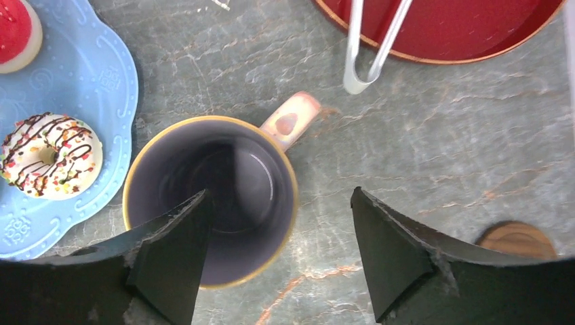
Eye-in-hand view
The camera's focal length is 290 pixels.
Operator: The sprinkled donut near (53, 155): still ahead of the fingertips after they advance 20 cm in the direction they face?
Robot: no
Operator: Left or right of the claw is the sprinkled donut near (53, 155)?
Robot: left
